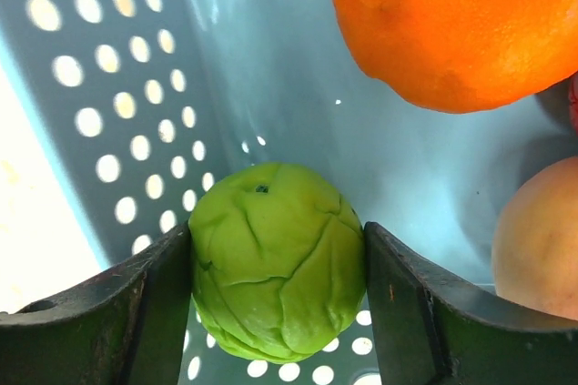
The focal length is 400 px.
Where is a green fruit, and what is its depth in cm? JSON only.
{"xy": [274, 225], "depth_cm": 12.2}
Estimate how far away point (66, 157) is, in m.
0.10
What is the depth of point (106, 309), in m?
0.07
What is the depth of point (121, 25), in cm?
12.1
